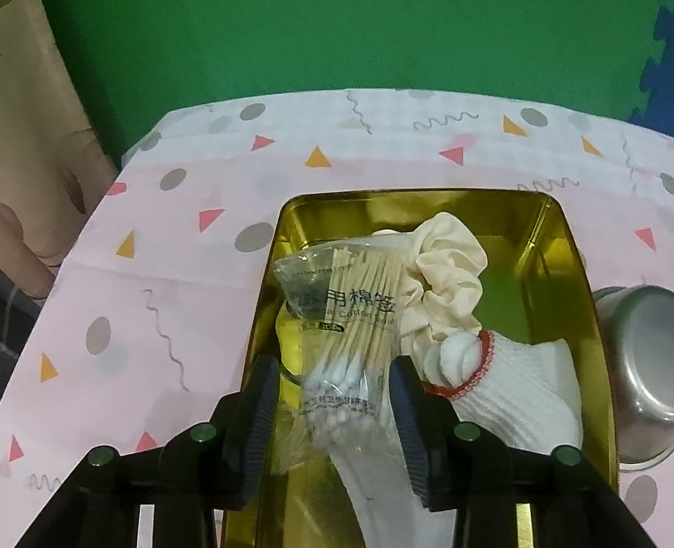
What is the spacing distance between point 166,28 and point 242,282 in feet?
1.186

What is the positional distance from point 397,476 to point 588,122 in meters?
0.391

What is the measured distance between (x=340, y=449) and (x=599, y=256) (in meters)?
0.227

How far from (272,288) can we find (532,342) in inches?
6.22

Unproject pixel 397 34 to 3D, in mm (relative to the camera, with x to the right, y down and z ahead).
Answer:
(64, -251, 306)

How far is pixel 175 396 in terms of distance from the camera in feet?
0.663

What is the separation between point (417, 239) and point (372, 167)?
11.4cm

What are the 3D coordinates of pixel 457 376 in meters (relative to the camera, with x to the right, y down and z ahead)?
(0.053, 0.045, 0.144)

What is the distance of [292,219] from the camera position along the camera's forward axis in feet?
0.713

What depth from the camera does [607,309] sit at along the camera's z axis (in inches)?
6.54

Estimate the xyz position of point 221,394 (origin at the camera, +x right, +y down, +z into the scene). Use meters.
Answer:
(-0.071, 0.074, 0.200)

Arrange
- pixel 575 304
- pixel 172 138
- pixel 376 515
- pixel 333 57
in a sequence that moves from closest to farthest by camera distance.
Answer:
pixel 376 515 < pixel 575 304 < pixel 333 57 < pixel 172 138

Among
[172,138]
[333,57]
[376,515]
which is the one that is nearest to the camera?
[376,515]

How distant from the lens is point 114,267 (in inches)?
10.80

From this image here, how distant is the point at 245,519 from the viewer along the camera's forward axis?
5.35 inches

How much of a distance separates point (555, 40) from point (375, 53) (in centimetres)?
20.1

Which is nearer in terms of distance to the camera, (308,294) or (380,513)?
(380,513)

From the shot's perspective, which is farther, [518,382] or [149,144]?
[149,144]

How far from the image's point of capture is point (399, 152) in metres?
0.295

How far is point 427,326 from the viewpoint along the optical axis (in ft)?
0.601

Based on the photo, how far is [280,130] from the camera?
1.118ft

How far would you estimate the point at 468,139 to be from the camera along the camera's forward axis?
11.59 inches

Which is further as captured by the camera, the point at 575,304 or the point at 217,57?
the point at 217,57
